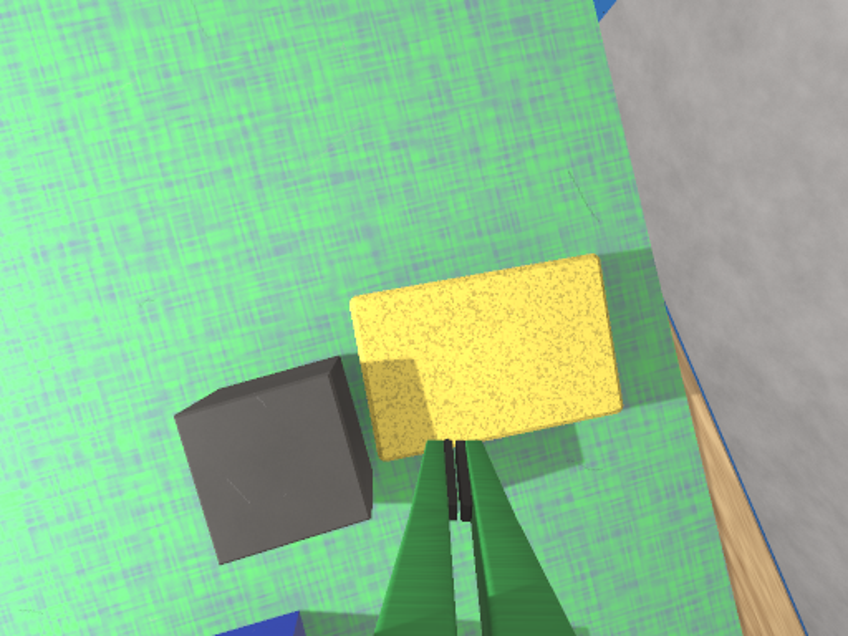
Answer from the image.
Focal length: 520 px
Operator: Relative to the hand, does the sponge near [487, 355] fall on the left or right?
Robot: Right
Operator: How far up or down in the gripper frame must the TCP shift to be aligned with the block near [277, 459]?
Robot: 1.1in down
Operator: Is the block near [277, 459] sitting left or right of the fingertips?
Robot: Left
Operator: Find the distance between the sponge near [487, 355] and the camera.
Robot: 7.8in
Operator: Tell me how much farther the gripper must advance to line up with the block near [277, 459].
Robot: 1.1in
